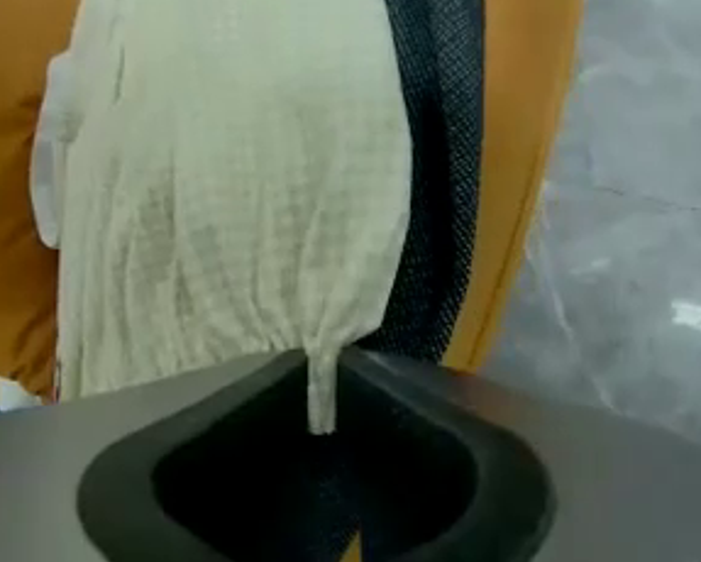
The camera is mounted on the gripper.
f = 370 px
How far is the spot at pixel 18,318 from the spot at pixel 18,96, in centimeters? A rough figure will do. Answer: 23 centimeters
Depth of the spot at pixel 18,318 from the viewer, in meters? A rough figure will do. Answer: Its depth is about 0.32 meters.
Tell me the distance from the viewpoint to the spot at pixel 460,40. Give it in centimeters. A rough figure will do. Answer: About 9 centimeters.
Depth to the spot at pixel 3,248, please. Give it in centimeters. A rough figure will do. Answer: Its depth is about 29 centimeters.
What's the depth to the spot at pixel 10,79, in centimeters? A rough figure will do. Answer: 24 centimeters.
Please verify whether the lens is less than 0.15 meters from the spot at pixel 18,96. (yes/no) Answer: No.
